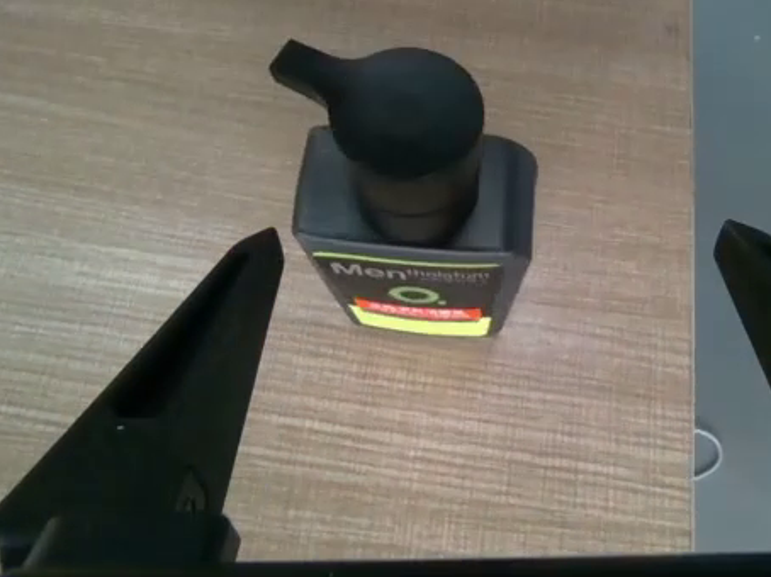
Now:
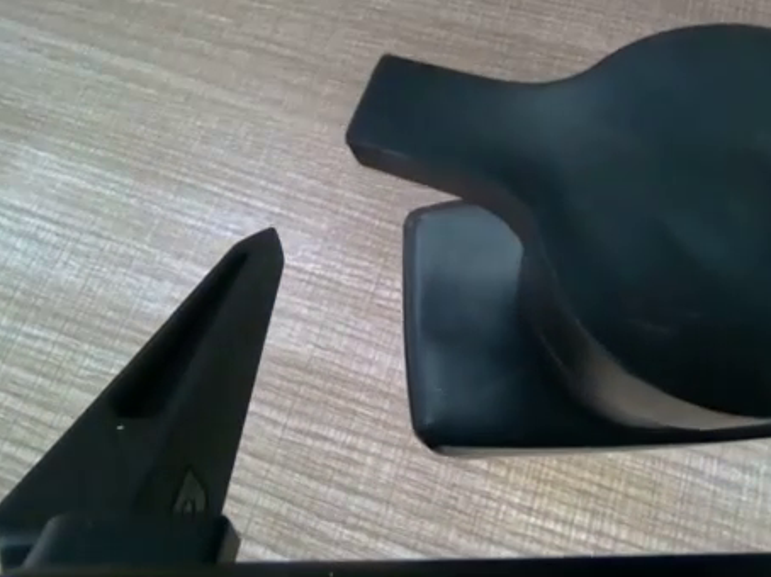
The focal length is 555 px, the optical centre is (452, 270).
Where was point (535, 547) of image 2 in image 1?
[373, 400]
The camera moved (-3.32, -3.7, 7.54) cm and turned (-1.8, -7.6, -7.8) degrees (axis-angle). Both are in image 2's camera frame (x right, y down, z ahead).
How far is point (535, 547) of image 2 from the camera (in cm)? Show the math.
Match in image 1: (373, 400)
Lens distortion: small
With the camera's turn undone = (373, 400) rotated by (1.8, 7.6, 7.8) degrees = (432, 374)
Shift in y = 374 - 547 = -173 px
Pixels from centre = 374 - 270 = 104 px
Depth = (focal length × move down - pixels from centre × move ahead) / shift = (555 × (-3.7) - 104 × 7.54) / (-173) = (-2053.5 - 784.16) / (-173) = -2837.66 / (-173) = 16.4 cm
